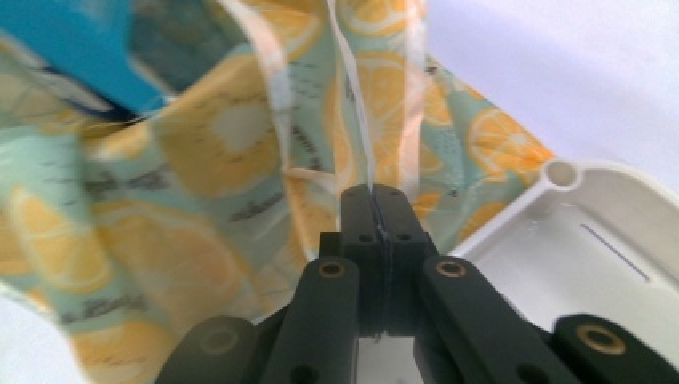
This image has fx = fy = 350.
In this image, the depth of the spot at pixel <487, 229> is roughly 0.15 m.
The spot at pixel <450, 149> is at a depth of 0.19 m.
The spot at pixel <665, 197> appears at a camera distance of 0.14 m.
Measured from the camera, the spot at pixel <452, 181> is 0.18 m away.
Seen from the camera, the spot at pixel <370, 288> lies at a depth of 0.08 m.
